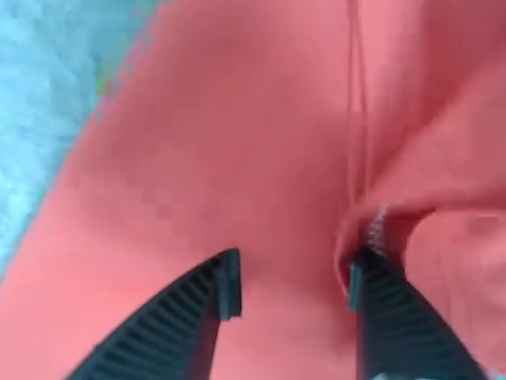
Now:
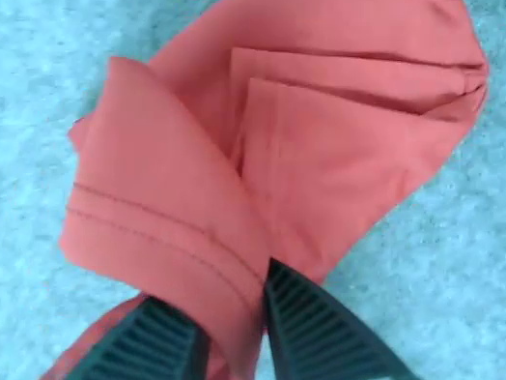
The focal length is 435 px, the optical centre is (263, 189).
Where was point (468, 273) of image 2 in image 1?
out of view
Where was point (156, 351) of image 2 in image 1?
on the gripper
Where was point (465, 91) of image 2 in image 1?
out of view
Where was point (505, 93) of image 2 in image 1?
out of view
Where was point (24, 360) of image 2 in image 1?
out of view
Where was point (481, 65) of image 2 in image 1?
out of view
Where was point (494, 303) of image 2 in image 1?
out of view
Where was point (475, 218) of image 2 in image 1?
out of view
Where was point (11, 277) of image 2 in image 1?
out of view
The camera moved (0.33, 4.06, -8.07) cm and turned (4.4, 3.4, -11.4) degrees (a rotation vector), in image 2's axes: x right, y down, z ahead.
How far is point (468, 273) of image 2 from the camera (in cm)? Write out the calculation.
Match in image 1: out of view, so can't triangulate
Estimated depth ~ 22.6 cm
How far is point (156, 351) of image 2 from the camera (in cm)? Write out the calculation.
Match in image 1: it moves with the camera, so can't triangulate
Estimated depth ~ 9.1 cm
